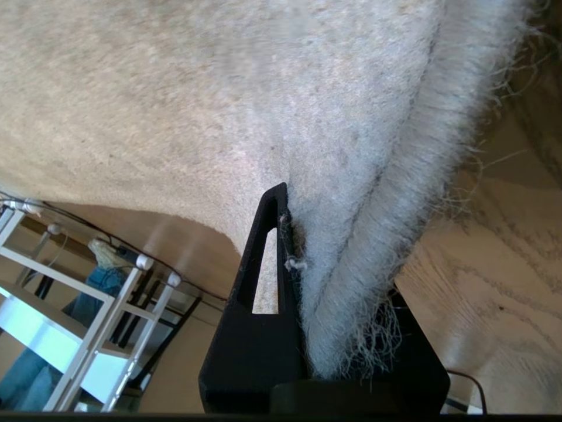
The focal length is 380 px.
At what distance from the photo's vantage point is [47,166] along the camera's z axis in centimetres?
53.3

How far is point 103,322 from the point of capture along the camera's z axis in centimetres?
106.3

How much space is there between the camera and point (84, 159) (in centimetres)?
40.1

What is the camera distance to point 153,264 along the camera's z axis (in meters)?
1.215

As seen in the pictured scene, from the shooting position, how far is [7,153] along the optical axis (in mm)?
570

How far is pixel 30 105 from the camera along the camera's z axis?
1.068ft

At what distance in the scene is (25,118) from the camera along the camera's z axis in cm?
36.3
